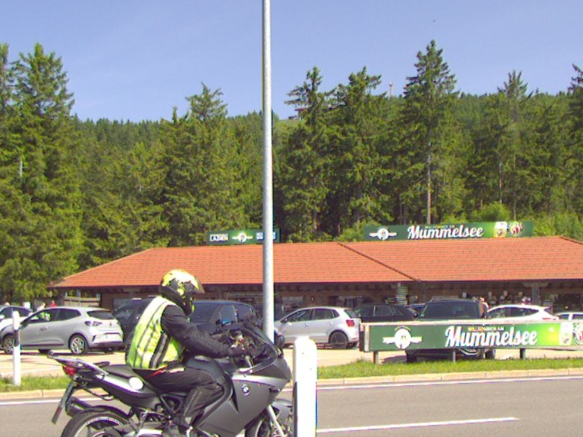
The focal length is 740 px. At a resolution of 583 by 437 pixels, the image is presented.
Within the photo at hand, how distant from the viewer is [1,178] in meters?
51.0

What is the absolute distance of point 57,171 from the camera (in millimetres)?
55114

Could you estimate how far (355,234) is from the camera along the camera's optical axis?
62482 mm

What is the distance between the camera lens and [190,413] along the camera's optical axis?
5562 millimetres

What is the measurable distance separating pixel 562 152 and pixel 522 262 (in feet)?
136

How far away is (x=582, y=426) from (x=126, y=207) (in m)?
65.2

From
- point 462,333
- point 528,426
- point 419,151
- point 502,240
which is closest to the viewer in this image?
point 528,426

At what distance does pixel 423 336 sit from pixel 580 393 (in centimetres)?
382

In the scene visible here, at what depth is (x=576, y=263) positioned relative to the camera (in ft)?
148

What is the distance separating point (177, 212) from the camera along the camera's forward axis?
73.3 metres

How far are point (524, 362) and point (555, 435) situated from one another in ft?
23.1

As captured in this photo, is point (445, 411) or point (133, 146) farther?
point (133, 146)

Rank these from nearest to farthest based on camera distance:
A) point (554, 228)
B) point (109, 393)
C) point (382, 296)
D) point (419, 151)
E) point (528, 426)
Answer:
point (109, 393)
point (528, 426)
point (382, 296)
point (554, 228)
point (419, 151)

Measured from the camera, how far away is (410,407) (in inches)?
370

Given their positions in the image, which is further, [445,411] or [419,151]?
[419,151]

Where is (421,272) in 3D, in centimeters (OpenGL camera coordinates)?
(785, -326, -4600)

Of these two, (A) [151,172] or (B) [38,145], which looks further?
(A) [151,172]

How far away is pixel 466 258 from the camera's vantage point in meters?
47.3

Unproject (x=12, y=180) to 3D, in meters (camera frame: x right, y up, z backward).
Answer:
(-20.44, 2.73, -53.06)

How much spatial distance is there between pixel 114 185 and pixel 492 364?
64.0 m

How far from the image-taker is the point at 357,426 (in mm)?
7850

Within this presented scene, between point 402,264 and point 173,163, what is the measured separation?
34.0 m

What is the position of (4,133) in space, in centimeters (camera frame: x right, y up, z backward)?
(-2181, 623, -5527)
